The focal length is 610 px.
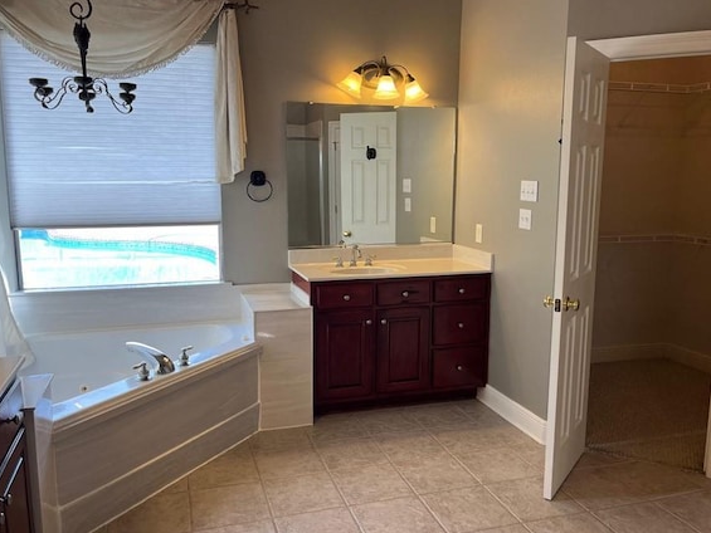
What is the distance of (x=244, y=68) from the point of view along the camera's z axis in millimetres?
3702

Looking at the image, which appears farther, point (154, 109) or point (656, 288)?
point (656, 288)

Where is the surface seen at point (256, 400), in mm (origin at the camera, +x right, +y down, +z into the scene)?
(-558, 752, 3390)

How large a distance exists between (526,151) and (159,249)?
2.28 metres

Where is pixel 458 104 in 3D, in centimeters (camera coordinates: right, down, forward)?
(70, -109, 411)

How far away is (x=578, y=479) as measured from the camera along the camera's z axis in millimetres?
2891

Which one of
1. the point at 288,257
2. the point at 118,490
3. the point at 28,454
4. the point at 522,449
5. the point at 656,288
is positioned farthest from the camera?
the point at 656,288

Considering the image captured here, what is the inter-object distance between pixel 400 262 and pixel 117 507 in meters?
2.29

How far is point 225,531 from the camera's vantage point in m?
2.45

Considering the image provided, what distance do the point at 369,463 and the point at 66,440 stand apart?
56.2 inches

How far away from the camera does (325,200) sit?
3969 mm

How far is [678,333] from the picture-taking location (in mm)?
4677

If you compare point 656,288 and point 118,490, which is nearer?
point 118,490

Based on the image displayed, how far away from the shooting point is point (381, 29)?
155 inches

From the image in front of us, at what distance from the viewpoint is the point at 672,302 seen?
469 cm

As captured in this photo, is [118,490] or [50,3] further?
[50,3]

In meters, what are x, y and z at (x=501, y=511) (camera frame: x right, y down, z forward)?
(0.63, 1.06, 2.62)

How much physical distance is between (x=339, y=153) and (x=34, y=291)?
2041 mm

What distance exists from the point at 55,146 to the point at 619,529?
3461 millimetres

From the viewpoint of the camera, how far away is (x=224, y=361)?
3.12 m

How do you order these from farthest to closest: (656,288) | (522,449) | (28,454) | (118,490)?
(656,288)
(522,449)
(118,490)
(28,454)

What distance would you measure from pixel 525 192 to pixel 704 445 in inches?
65.3

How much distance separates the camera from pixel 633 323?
4697 mm
